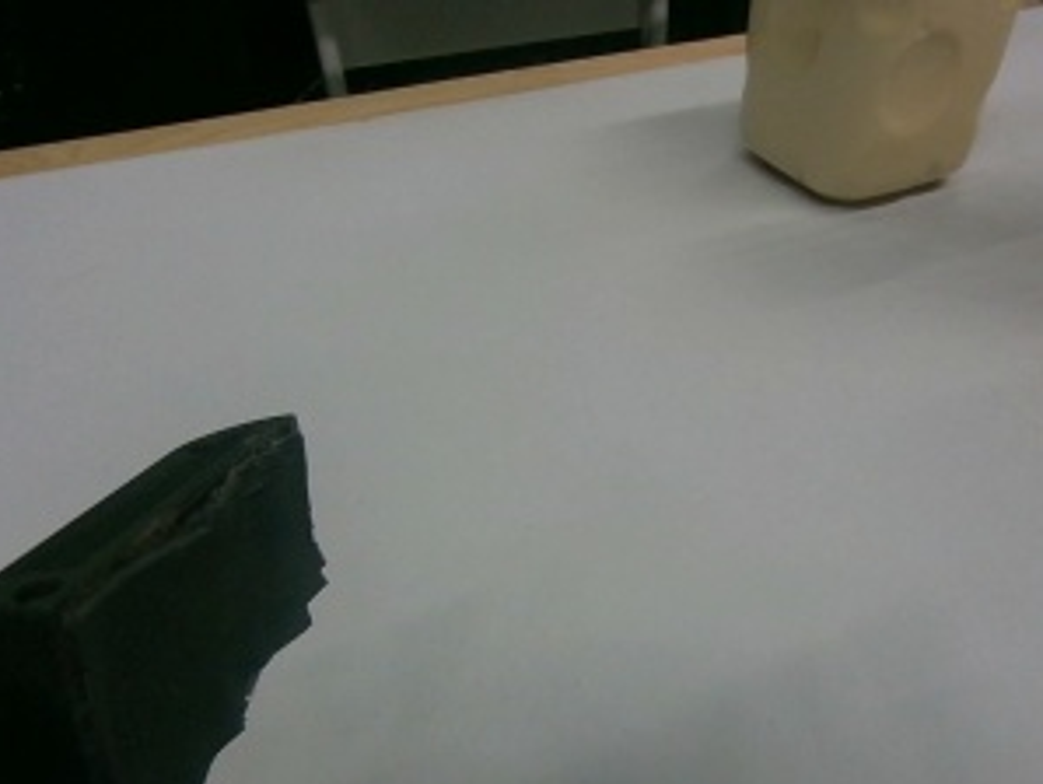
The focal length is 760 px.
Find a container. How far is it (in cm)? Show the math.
Pixel: (876, 82)
Opposite edges: (743, 103), (981, 103)
Apparent span = 981 - 743 = 238 px
Physical span: about 9.6 cm
Distance = focal length * physical span / apparent span = 760 * 9.6 / 238 = 30.7 cm
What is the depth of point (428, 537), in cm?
18.8
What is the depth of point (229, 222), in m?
0.308
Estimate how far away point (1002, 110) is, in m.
0.405
